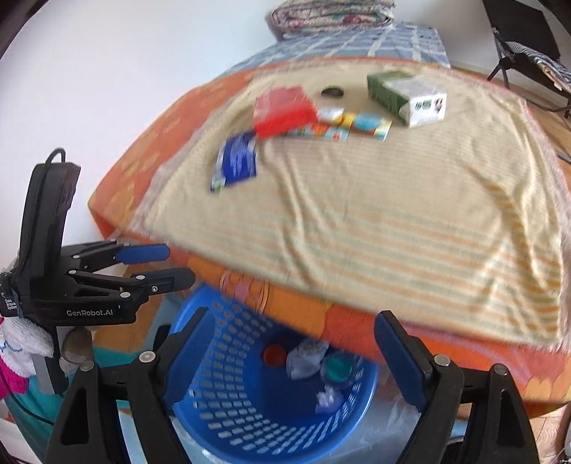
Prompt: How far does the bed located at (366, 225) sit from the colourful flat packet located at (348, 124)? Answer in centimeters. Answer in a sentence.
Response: The direct distance between the colourful flat packet located at (348, 124) and the bed located at (366, 225) works out to 14.3 cm.

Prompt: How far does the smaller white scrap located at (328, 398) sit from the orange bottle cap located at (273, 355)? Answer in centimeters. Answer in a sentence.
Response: The direct distance between the orange bottle cap located at (273, 355) and the smaller white scrap located at (328, 398) works out to 15.3 cm.

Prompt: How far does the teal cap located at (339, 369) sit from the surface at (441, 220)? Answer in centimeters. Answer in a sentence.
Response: The direct distance between the surface at (441, 220) and the teal cap located at (339, 369) works out to 20.4 cm.

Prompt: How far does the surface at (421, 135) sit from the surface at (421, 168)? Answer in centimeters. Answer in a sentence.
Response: The direct distance between the surface at (421, 168) and the surface at (421, 135) works out to 6.3 cm.

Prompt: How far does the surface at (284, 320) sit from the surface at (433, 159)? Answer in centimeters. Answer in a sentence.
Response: The direct distance between the surface at (433, 159) and the surface at (284, 320) works out to 22.5 cm.

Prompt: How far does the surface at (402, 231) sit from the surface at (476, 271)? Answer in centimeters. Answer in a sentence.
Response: The direct distance between the surface at (476, 271) and the surface at (402, 231) works out to 7.5 cm.

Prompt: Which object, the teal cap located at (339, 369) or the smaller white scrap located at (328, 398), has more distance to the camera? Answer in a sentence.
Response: Of the teal cap located at (339, 369) and the smaller white scrap located at (328, 398), the one with the larger depth is the smaller white scrap.

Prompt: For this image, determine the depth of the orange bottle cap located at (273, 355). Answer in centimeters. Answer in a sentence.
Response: The camera is separated from the orange bottle cap located at (273, 355) by 43.0 cm.

